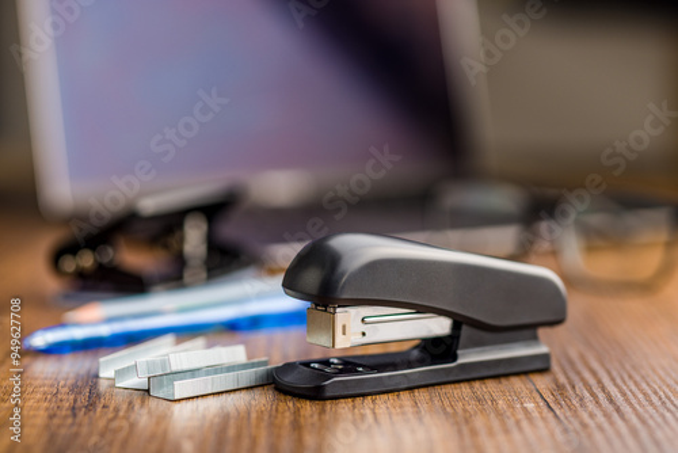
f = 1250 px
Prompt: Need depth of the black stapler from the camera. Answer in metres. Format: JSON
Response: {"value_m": 0.422}

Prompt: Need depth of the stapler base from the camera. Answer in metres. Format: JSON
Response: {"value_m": 0.430}

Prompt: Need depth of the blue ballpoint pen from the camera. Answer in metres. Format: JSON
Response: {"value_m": 0.512}

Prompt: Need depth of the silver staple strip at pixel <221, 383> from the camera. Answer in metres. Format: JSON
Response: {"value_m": 0.422}

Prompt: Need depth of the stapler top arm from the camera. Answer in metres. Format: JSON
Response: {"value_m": 0.422}

